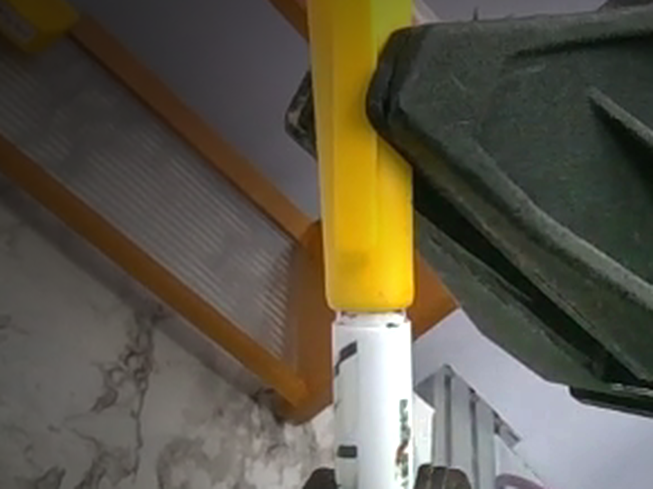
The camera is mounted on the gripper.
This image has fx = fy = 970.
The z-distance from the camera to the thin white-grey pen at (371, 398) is 11.8 centimeters.
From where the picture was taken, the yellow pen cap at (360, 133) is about 11.5 centimeters away.
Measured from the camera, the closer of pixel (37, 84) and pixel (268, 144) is pixel (37, 84).
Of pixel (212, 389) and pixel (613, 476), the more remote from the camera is pixel (613, 476).
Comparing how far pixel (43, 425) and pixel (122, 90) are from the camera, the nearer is pixel (43, 425).
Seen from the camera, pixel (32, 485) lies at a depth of 35.0 centimeters.
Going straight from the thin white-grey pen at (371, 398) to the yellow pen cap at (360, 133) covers 3.1 centimeters.
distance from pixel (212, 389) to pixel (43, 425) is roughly 11.8 centimeters
